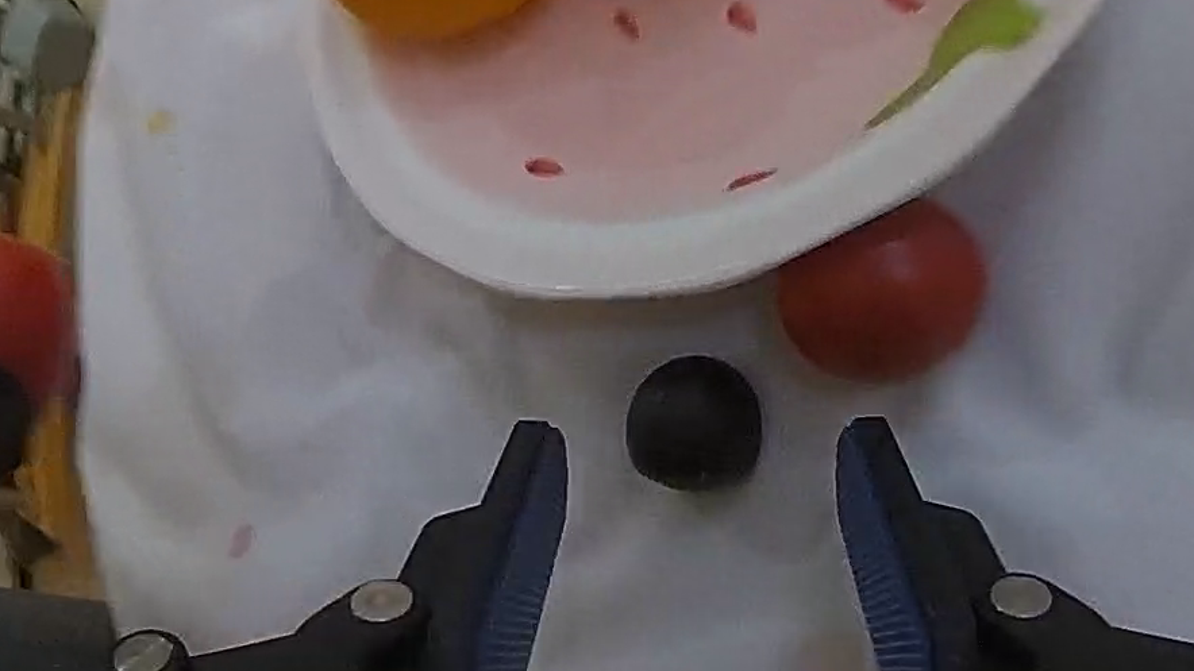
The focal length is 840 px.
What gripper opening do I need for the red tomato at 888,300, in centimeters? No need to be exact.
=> 3cm
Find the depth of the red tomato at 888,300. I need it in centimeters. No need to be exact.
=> 12cm
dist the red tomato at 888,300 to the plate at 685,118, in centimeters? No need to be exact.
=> 6cm
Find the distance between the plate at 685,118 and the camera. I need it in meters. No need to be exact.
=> 0.16m
